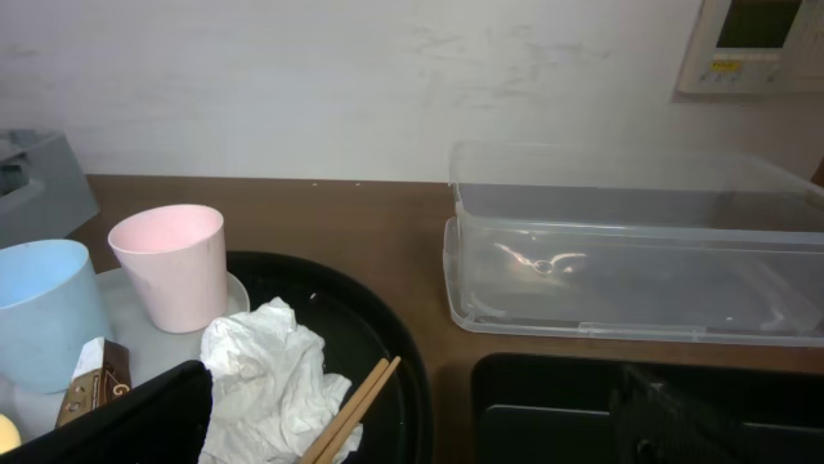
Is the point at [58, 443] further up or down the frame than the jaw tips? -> down
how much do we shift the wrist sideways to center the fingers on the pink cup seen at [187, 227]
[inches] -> 7.2 inches to the left
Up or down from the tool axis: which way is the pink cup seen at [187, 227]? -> down
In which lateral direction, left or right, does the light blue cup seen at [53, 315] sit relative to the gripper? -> left
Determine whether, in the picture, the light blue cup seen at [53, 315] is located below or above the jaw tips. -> above
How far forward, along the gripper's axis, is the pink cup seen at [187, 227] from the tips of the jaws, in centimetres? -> ~24.0 centimetres
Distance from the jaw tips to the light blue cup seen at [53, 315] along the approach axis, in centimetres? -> ~13.4 centimetres
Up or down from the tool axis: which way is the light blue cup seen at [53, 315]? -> down
